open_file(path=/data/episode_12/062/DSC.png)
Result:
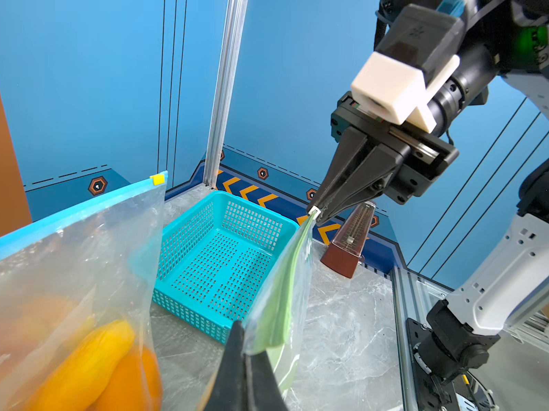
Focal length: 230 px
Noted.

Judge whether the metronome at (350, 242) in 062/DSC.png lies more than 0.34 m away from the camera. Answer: yes
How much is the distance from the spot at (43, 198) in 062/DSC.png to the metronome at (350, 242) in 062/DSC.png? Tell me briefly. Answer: approx 0.719 m
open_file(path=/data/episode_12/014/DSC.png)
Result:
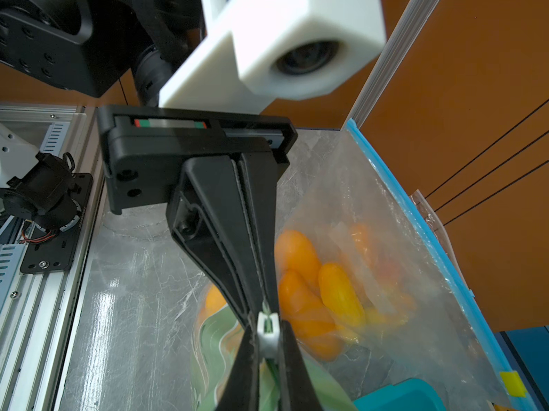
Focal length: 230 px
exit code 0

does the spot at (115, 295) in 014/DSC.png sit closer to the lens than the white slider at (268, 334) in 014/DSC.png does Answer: no
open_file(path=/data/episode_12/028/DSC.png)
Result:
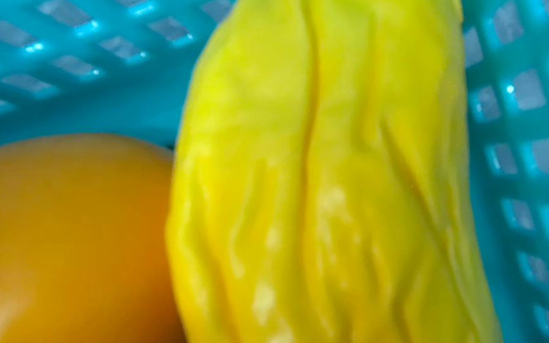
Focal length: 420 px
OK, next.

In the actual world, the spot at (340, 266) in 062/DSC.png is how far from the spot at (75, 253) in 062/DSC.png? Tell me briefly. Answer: Approximately 0.632 m.
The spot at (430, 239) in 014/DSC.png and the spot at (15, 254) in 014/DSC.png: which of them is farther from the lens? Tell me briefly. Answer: The farther one is the spot at (15, 254) in 014/DSC.png.
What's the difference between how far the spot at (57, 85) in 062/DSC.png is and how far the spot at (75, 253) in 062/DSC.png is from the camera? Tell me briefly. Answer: Around 0.189 m, I think.
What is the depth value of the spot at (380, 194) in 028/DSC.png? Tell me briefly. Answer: Depth: 0.064 m.
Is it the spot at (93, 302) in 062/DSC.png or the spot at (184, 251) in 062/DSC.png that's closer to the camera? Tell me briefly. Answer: The nearer one is the spot at (93, 302) in 062/DSC.png.
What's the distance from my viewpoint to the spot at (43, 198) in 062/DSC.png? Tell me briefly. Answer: The depth is 0.397 m.
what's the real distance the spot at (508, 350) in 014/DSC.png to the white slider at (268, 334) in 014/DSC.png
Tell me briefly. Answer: Somewhere around 0.592 m.
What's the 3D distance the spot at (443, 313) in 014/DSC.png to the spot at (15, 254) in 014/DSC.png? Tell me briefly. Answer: Roughly 0.630 m in a straight line.
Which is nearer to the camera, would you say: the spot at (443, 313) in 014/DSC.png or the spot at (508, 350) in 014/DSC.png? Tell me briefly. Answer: I'd say the spot at (443, 313) in 014/DSC.png.
